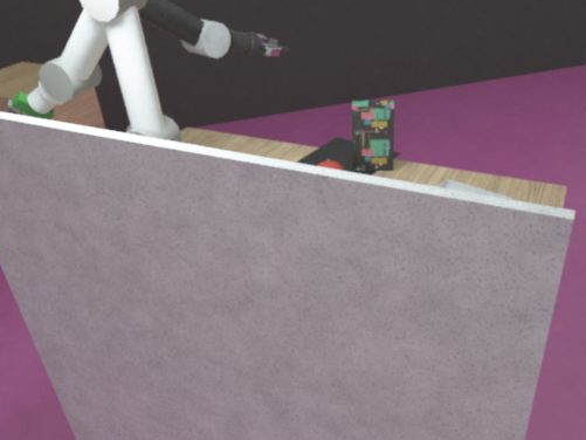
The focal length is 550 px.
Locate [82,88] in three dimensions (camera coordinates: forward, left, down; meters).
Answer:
(1.224, 0.464, -0.291)

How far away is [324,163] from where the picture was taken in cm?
133.9

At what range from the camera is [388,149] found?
140.3 cm

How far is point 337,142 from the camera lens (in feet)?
5.280

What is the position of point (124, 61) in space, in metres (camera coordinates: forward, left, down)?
(1.085, 0.330, -0.311)

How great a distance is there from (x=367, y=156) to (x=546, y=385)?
111.5 cm

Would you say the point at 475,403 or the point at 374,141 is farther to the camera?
the point at 374,141

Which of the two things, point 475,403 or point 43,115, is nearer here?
point 475,403

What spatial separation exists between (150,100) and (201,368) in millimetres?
555

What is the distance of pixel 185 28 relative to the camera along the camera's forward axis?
1.394 metres

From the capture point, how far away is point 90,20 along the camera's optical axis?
3.517 ft

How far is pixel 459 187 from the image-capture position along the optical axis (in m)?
1.330

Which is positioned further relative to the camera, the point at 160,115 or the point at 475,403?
the point at 160,115

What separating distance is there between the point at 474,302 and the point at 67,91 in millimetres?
955

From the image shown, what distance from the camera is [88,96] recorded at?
2612 mm

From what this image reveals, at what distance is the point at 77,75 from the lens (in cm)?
119.3

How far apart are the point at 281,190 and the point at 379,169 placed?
27.73 inches

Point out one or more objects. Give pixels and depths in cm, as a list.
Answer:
- box (373,135): 138.8 cm
